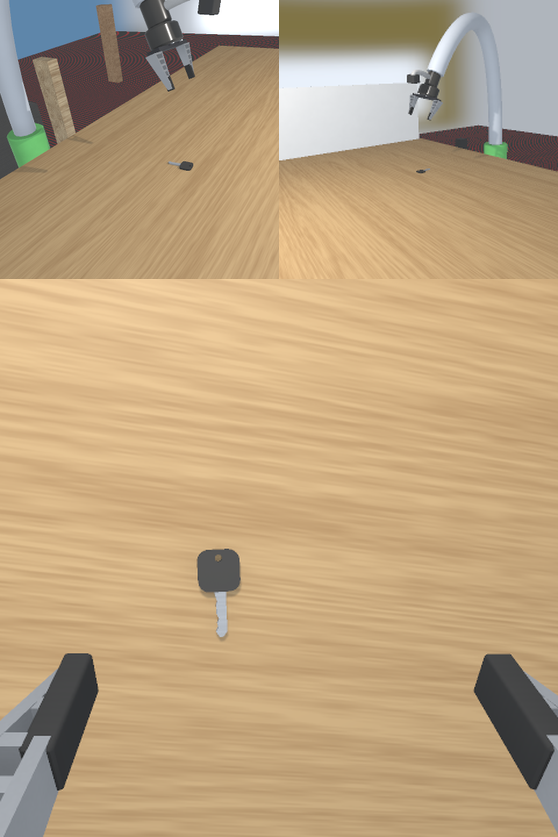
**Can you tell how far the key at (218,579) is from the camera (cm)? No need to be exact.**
27

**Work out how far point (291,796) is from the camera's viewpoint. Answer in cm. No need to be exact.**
29

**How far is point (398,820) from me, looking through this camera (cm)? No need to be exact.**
31

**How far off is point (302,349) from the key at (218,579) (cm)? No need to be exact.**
13

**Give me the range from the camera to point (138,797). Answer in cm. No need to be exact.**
27

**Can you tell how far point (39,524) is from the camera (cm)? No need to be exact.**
25

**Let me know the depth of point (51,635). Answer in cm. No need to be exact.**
25

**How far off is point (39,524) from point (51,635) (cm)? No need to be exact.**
6

